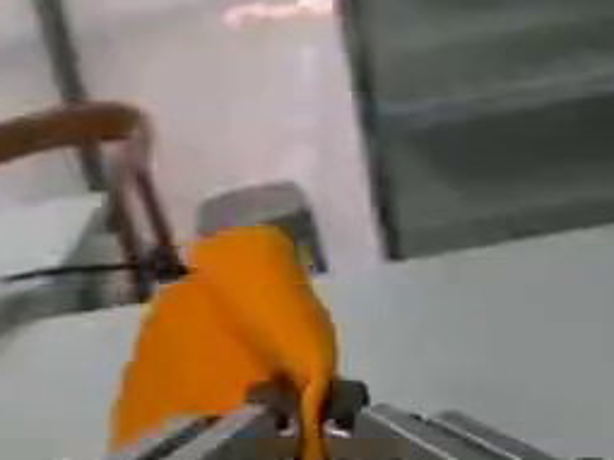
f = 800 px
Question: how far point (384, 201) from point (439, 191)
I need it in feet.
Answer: It comes to 1.6 ft.

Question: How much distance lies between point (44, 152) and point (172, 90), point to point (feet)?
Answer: They're about 1.1 ft apart.

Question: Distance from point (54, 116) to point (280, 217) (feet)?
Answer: Just about 1.9 ft.

